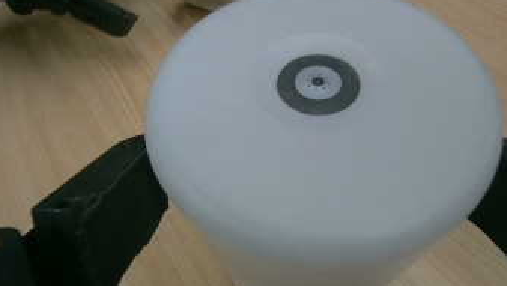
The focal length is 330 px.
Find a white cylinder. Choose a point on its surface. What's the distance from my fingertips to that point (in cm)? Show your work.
Where the fingertips would meet: pixel (310, 148), depth: about 11.2 cm
White cylinder: pixel (324, 140), depth: about 6.2 cm
Forward = object depth - fingertip depth = 6.2 - 11.2 = -5.0 cm
Right of the fingertips: about -0.2 cm
Down from the fingertips: about -0.5 cm
Total distance = sqrt(forward^2 + right^2 + down^2) = sqrt((-5.0)^2 + (-0.2)^2 + (-0.5)^2) = 5.0 cm
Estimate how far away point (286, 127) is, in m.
0.063
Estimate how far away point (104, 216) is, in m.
0.062
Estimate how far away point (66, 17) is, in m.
0.299
